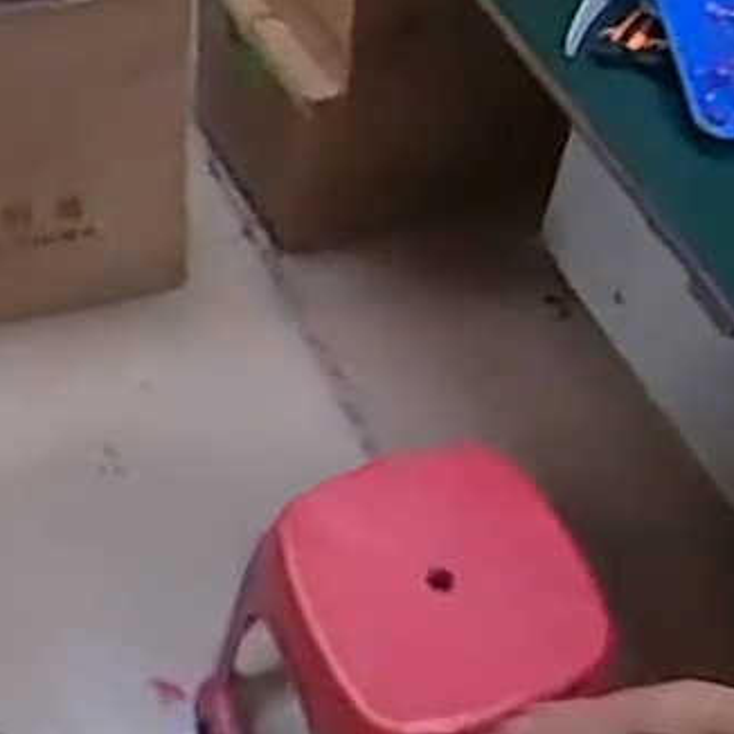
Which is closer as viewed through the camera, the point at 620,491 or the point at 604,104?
the point at 604,104

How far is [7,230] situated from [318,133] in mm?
432

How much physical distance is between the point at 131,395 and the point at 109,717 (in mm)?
405

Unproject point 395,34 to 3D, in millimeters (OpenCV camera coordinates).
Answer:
(35, -409, 1693)

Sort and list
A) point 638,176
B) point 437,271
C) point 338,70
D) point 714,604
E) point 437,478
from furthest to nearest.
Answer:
point 437,271, point 338,70, point 714,604, point 437,478, point 638,176

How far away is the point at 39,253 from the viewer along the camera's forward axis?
1760 mm

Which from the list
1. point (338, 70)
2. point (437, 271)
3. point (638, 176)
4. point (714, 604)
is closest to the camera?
point (638, 176)

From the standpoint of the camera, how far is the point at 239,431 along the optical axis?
1.76 m

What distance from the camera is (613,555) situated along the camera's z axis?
5.278ft

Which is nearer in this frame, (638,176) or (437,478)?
(638,176)

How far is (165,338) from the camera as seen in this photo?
1.80 m

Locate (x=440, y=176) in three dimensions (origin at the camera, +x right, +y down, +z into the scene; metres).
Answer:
(0.104, -0.268, 1.956)

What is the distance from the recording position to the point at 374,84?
5.803 ft

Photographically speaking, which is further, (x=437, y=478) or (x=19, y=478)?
(x=19, y=478)

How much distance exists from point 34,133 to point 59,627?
22.40 inches

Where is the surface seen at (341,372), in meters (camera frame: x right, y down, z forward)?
(-0.034, 0.007, 1.816)

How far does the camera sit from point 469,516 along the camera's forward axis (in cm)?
126.7

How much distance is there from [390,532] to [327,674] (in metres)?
0.14

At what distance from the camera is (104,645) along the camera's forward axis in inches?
63.03

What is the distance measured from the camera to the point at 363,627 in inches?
47.81

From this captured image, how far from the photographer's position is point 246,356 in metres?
1.80

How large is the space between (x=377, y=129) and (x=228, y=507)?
540mm

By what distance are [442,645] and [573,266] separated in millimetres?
650
